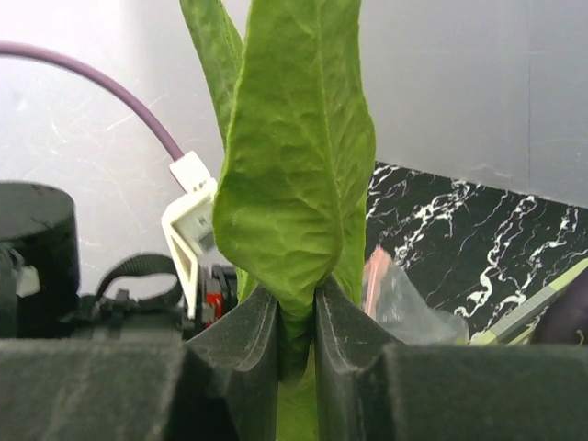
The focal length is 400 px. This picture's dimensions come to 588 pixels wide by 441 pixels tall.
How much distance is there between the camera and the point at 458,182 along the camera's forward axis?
0.678 meters

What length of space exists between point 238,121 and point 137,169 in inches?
23.34

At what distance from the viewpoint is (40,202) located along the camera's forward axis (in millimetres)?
182

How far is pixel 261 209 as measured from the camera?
93 mm

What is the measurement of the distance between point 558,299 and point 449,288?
0.530ft

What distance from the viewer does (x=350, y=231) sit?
127mm

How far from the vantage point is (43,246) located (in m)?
0.170

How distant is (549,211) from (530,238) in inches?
2.24

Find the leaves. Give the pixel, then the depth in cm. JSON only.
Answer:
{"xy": [299, 165], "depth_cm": 8.7}

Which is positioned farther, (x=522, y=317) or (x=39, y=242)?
(x=522, y=317)

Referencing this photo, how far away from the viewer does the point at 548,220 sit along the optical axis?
55.4cm

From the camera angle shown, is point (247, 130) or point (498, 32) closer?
point (247, 130)

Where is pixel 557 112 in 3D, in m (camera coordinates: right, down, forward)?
(0.328, -0.134, 0.485)

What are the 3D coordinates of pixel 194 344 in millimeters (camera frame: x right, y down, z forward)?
(-20, 24, 78)

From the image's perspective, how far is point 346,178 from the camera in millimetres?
106

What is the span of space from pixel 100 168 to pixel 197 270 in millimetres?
466

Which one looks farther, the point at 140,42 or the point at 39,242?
the point at 140,42

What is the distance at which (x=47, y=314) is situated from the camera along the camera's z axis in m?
0.187
